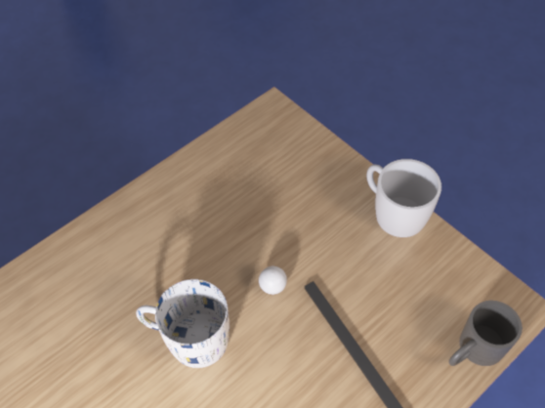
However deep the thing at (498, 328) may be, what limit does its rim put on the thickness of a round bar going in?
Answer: 6.3 centimeters
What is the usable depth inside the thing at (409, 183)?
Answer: 8.7 centimeters
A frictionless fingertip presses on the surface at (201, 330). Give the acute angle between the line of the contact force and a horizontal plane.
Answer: 90°
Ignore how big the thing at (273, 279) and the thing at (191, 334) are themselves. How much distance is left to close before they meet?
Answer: 7.3 centimeters
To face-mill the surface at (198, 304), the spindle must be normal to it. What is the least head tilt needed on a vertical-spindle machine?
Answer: 85°
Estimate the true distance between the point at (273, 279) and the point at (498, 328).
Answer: 33.8 centimeters
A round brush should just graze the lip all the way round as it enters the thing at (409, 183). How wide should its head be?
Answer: 8.8 centimeters
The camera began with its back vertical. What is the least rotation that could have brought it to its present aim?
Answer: 55°
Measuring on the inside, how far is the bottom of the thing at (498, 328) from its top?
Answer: 7.0 centimeters
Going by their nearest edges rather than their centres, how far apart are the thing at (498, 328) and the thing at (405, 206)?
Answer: 16.4 centimeters
